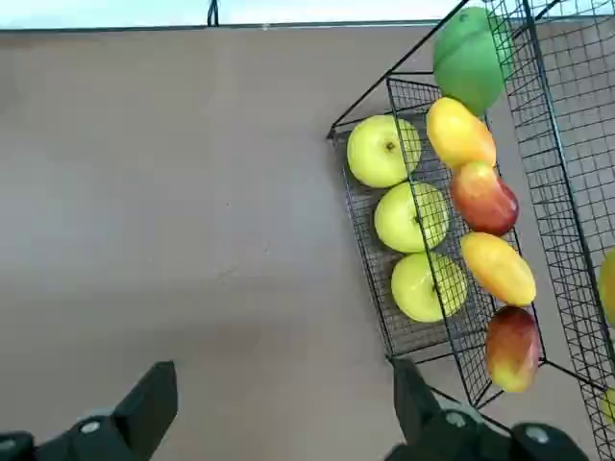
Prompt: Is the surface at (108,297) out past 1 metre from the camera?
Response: No

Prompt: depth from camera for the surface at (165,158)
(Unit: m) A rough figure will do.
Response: 0.63 metres

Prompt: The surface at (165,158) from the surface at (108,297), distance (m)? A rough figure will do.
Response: 0.25 metres

